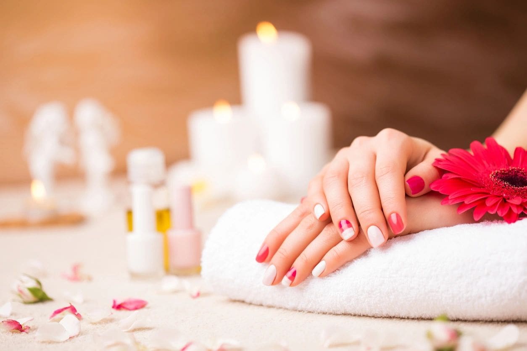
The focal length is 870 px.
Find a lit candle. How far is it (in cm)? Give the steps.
Pixel: (273, 68)
Edge pixels: (267, 116), (275, 28)
Size in the image = √((275 - 267)² + (116 - 28)²) = 88 px
Physical size ≈ 11.1 cm
Depth = focal length × physical size / size in the image = 870 × 11.1 / 88 = 109.7 cm
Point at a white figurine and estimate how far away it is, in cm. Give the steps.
Pixel: (96, 152)
Edge pixels: (93, 99), (99, 212)
Size in the image = √((99 - 93)² + (212 - 99)²) = 113 px
Physical size ≈ 13.3 cm
Depth = focal length × physical size / size in the image = 870 × 13.3 / 113 = 102.4 cm
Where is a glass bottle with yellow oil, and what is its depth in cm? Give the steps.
Pixel: (154, 178)
Edge pixels: (143, 147), (167, 270)
Size in the image = √((167 - 143)² + (270 - 147)²) = 125 px
Physical size ≈ 10.1 cm
Depth = focal length × physical size / size in the image = 870 × 10.1 / 125 = 70.3 cm
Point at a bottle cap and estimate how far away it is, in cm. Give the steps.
Pixel: (181, 208)
Edge pixels: (180, 186), (182, 229)
Size in the image = √((182 - 180)² + (229 - 186)²) = 43 px
Physical size ≈ 3.5 cm
Depth = focal length × physical size / size in the image = 870 × 3.5 / 43 = 70.8 cm
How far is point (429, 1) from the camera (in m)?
1.181
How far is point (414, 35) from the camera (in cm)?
119.6
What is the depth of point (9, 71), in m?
1.158
